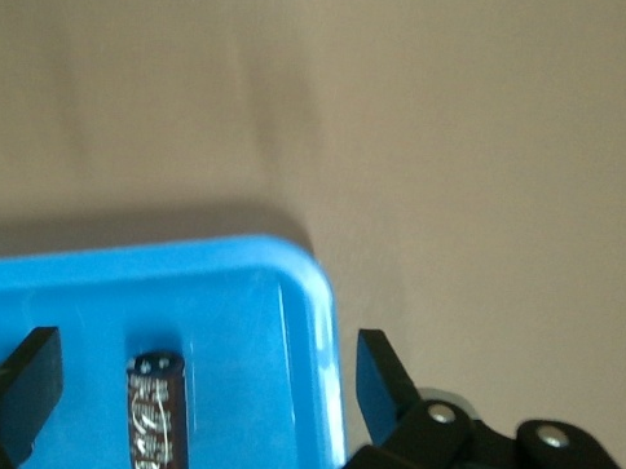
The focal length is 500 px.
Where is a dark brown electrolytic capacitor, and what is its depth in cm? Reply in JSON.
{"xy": [157, 414], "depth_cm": 24.2}
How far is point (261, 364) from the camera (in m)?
0.27
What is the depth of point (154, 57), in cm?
25.3
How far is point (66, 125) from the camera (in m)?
0.26
